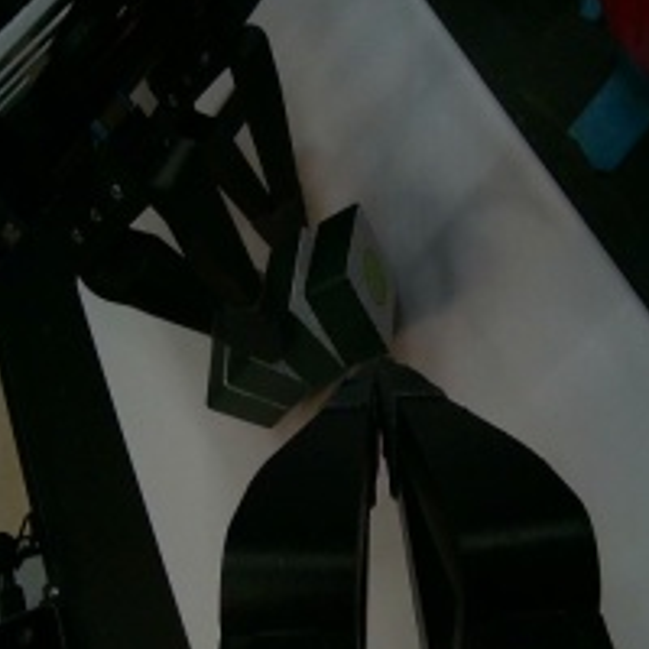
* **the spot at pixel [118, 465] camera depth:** 0.35 meters
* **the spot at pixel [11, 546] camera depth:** 0.38 meters
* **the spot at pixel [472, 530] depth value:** 0.07 meters
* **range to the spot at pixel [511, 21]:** 0.24 meters
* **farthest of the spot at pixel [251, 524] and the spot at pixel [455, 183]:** the spot at pixel [455, 183]
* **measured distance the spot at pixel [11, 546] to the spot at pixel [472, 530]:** 0.41 meters
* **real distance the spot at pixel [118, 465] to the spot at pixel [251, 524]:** 0.30 meters
